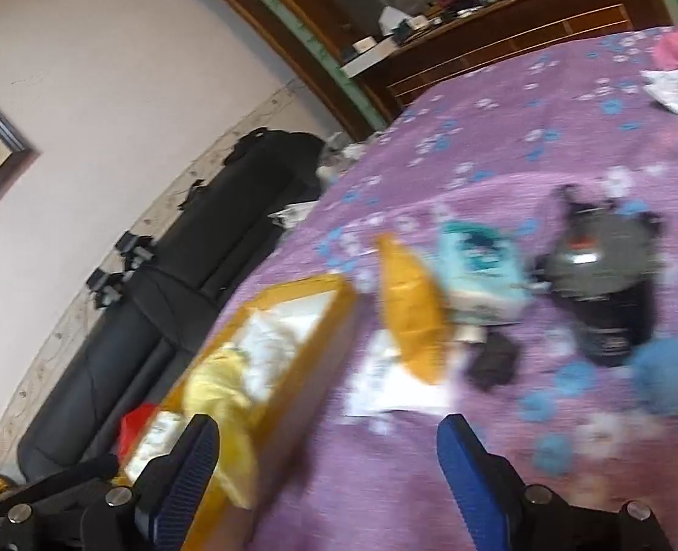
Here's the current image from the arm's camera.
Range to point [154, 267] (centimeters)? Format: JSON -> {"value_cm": 123.9}
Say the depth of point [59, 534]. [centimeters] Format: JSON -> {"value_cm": 5.2}
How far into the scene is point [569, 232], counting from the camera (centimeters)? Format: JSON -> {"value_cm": 16.1}
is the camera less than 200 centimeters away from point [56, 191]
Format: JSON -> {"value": true}
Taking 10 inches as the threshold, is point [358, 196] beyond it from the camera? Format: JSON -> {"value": true}
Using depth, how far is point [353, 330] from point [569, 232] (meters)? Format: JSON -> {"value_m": 0.185}
